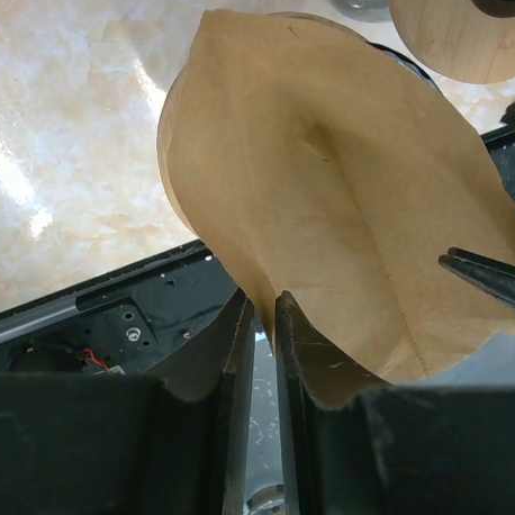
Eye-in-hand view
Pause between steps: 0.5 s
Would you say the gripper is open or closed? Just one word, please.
Closed
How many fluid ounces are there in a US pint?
There are 16 US fluid ounces in a US pint.
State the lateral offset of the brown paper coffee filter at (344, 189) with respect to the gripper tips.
3 centimeters right
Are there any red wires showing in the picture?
Yes, on the left.
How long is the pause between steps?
The pause between steps is 0.5 s.
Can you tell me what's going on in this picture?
Dark gripper fingers are at the edge of a large piece of brown paper with a seam, above a shiny marbled surface and some black hardware.
